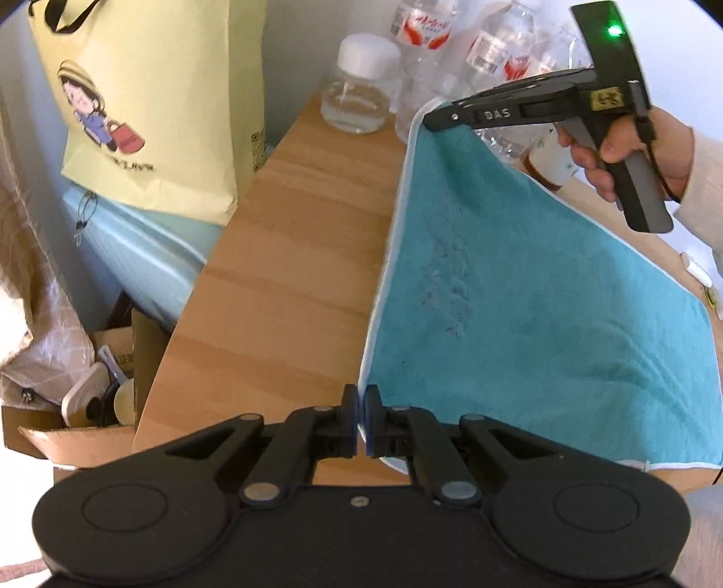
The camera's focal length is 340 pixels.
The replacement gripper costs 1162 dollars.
Operator: From the camera, how far is the teal towel at pixel 533,308? Report lengths in mm. Just the number.
Robot: 288
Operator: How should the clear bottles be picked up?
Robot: Gently around the middle, keeping them upright.
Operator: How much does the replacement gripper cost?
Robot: 1162 dollars.
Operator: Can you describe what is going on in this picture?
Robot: A teal cloth with a white edge is being held up over a wooden table by a black handheld gripper, while another gripper in the foreground holds its edge, with clear bottles and a pale yellow bag nearby.
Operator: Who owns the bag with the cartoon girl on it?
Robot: I can't tell from the photo who owns it.
